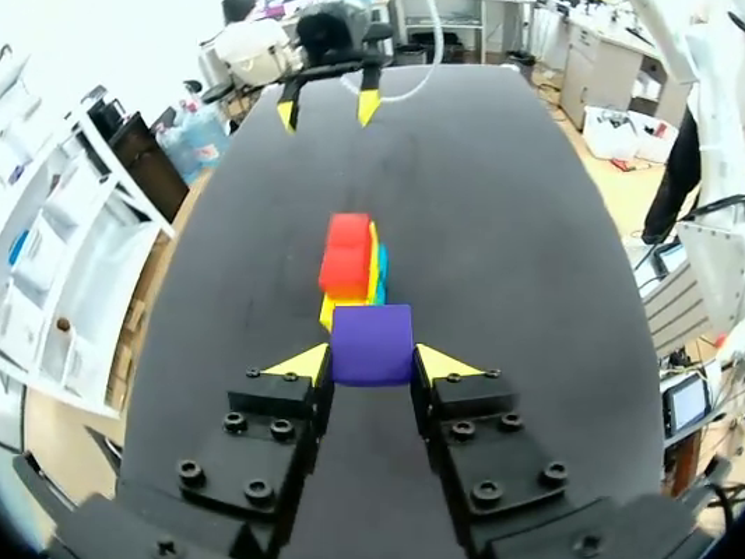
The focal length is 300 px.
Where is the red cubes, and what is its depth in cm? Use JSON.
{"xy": [348, 255], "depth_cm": 21.4}
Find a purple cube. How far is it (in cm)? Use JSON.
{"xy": [372, 343], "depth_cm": 10.7}
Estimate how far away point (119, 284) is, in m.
1.16
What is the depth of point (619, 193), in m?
1.25
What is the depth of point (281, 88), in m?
0.71
